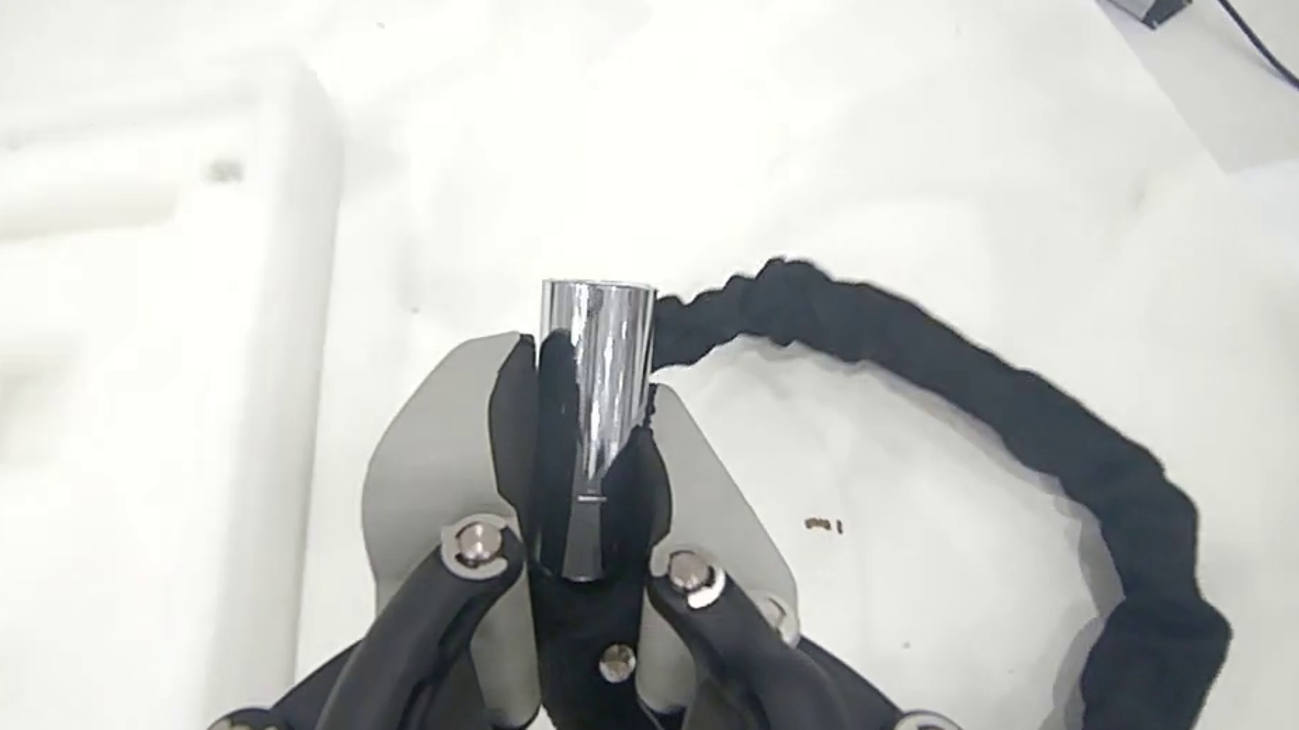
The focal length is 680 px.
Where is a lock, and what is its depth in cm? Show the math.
Pixel: (593, 368)
Endpoints: (572, 577), (600, 282)
Size in the image = √((600 − 572)² + (577 − 282)²) = 296 px
Physical size ≈ 4.7 cm
Distance from the camera = focal length × physical size / size in the image = 680 × 4.7 / 296 = 10.8 cm
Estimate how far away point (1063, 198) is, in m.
0.263
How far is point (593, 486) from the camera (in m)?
0.105
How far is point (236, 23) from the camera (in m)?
0.346
